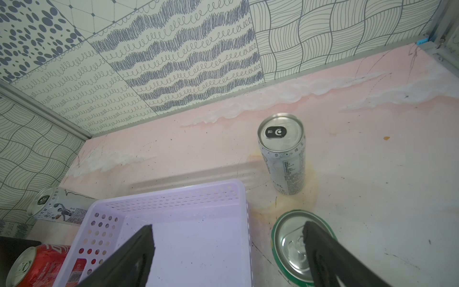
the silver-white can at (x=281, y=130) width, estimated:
4.8 cm.
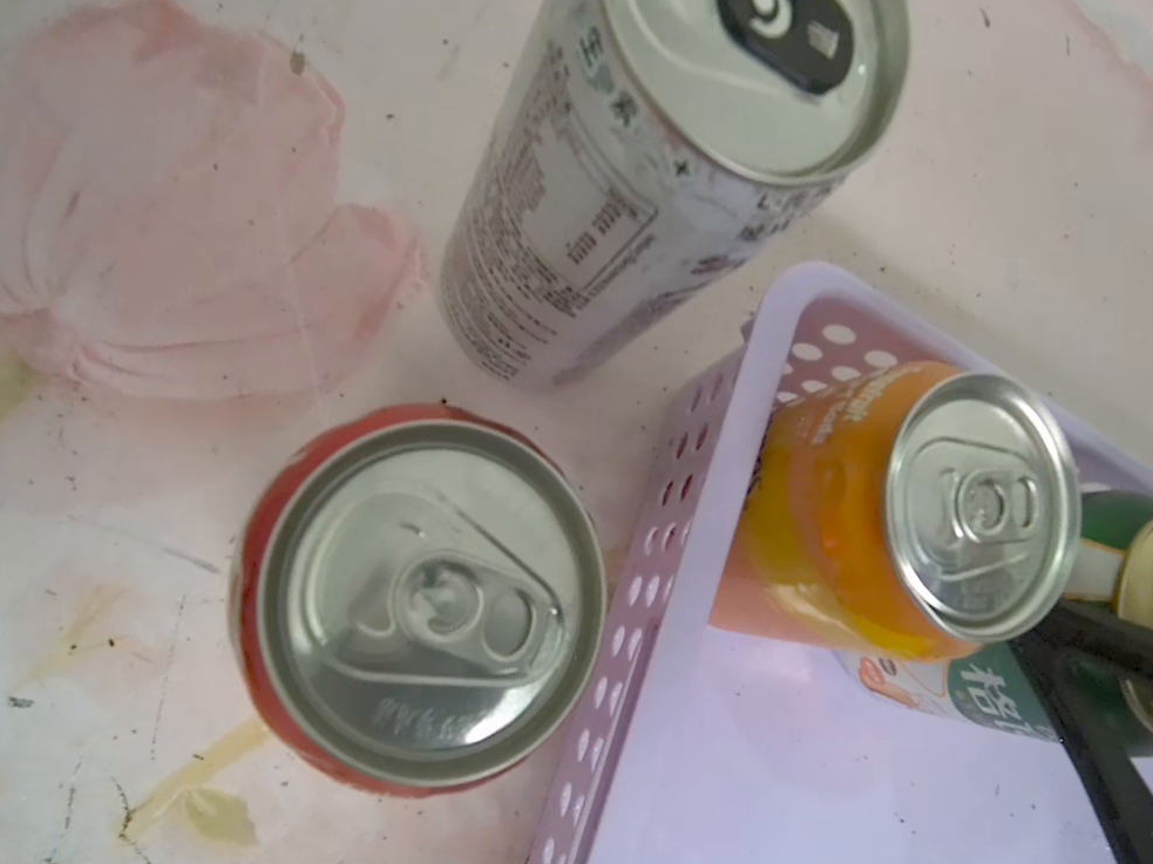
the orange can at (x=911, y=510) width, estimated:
7.4 cm.
